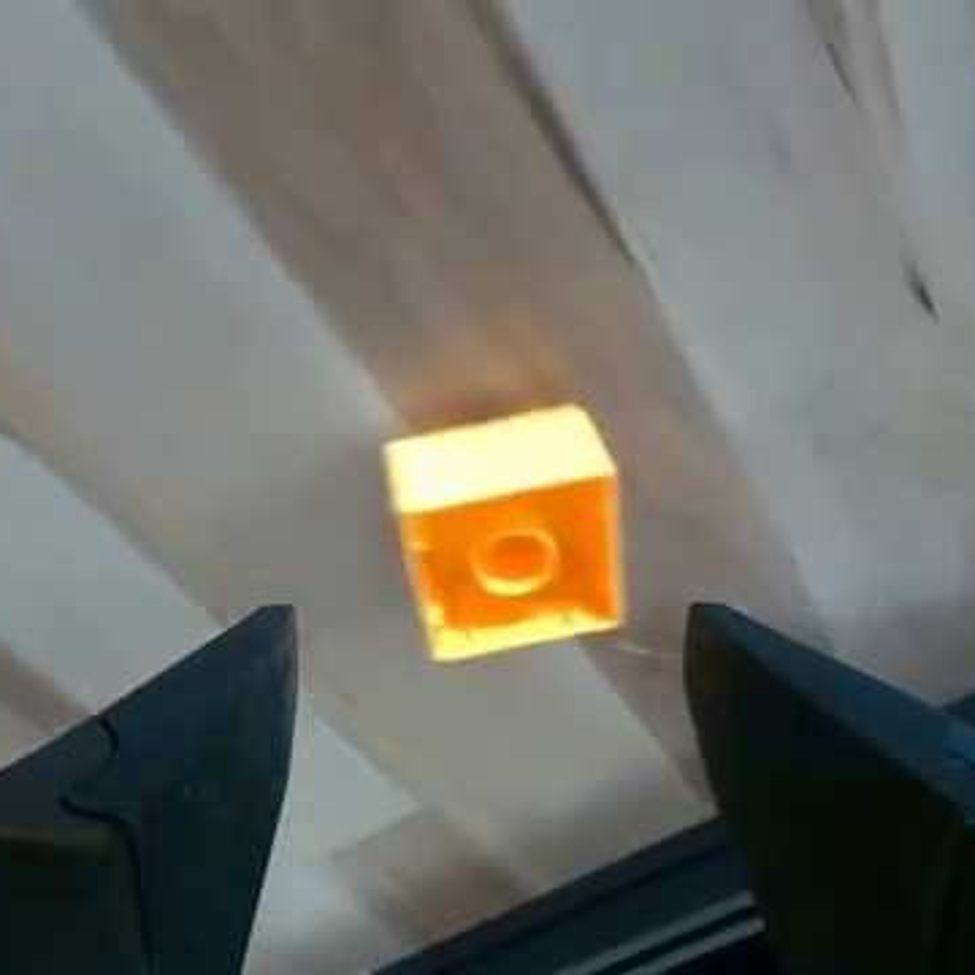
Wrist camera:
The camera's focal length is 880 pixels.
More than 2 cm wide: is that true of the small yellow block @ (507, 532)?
Yes.
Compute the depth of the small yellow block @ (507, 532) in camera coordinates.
13.3 cm.
